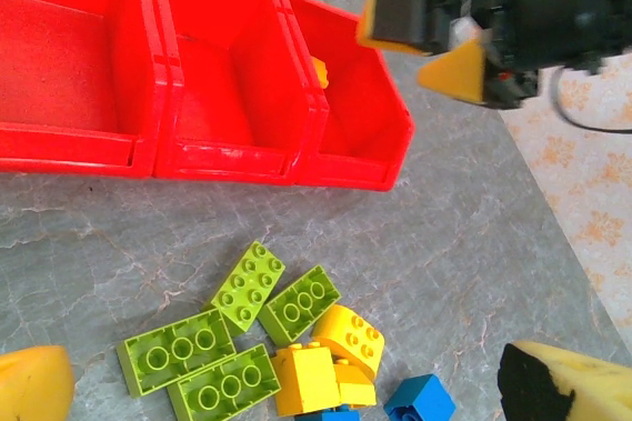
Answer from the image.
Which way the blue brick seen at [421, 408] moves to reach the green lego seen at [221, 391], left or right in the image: left.
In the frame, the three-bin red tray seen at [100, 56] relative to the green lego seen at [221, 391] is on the left.
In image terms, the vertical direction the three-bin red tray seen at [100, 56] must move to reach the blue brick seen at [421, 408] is down.
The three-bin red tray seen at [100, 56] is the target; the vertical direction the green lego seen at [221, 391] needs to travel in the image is up.
